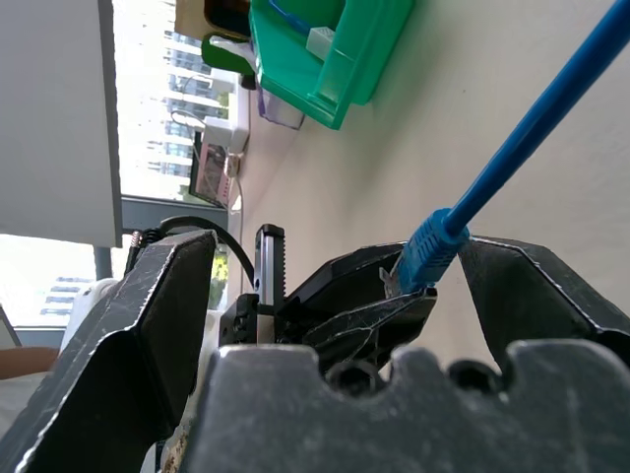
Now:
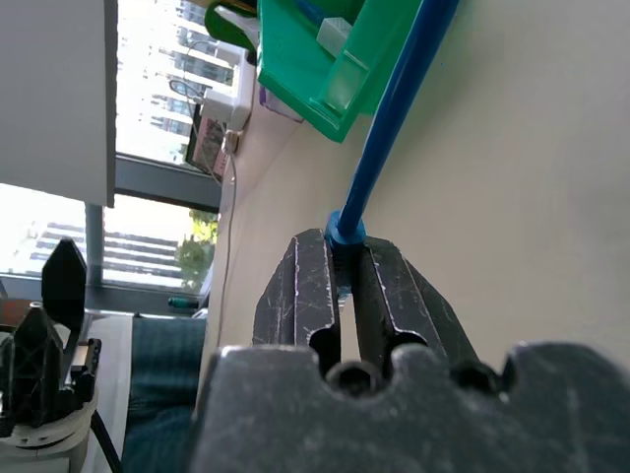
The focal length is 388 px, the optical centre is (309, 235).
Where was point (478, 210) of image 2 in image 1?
[462, 152]
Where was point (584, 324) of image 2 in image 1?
[554, 208]
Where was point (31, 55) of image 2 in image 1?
[38, 110]
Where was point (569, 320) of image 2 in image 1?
[543, 210]
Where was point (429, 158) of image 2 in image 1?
[417, 124]
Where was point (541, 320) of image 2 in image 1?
[523, 219]
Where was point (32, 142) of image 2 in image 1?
[42, 192]
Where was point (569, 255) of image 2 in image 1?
[536, 161]
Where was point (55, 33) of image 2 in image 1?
[59, 87]
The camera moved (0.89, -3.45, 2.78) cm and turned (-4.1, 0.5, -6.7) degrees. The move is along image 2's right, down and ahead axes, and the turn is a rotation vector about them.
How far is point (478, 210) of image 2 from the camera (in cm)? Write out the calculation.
Match in image 1: (462, 152)
Lens distortion: small
Without the rotation = (462, 152) rotated by (4.1, -0.5, 6.7) degrees = (471, 142)
Parallax in y = 142 - 210 = -68 px
Pixels from centre = 142 - 235 = -93 px
Depth = (focal length · move down - pixels from centre · move ahead) / parallax = (388 · (-3.45) - (-93) · 2.78) / (-68) = (-1338.6 - (-258.54)) / (-68) = -1080.06 / (-68) = 15.9 cm
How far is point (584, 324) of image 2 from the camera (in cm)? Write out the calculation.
Match in image 1: (554, 208)
Lens distortion: small
Without the rotation = (554, 208) rotated by (4.1, -0.5, 6.7) degrees = (554, 209)
Parallax in y = 209 - 324 = -115 px
Pixels from centre = 209 - 235 = -26 px
Depth = (focal length · move down - pixels from centre · move ahead) / parallax = (388 · (-3.45) - (-26) · 2.78) / (-115) = (-1338.6 - (-72.28)) / (-115) = -1266.32 / (-115) = 11.0 cm
